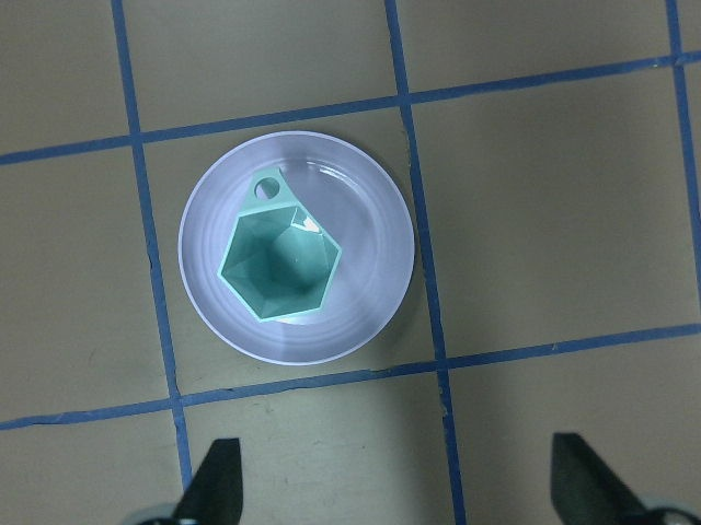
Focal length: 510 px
Depth reading at the point at (193,438)?
[A] 2183 mm [B] 4742 mm [C] 1005 mm [D] 463 mm

[D] 463 mm

From this vantage point, how far off is the point at (162,451)?
[A] 911 mm [B] 235 mm [C] 463 mm

[C] 463 mm

Need depth of the point at (414,494) from the camera.
[A] 130 mm [B] 199 mm [C] 463 mm [D] 304 mm

[C] 463 mm

I'd like the distance from the camera to the point at (416,432).
[A] 838 mm [B] 461 mm

[B] 461 mm

What's the camera depth reading for the point at (117,98)?
[A] 453 mm [B] 1876 mm [C] 728 mm [D] 1168 mm

[A] 453 mm

How much distance lies between the point at (162,451) and the point at (414,494), point to point?
[A] 410 mm [B] 233 mm

[B] 233 mm

What is the direct line distance between the point at (193,438) and the point at (569,89)?
[A] 59 mm [B] 461 mm [C] 232 mm [D] 117 mm

[B] 461 mm

i need the depth for the point at (349,205)
[A] 448 mm [B] 224 mm

[A] 448 mm

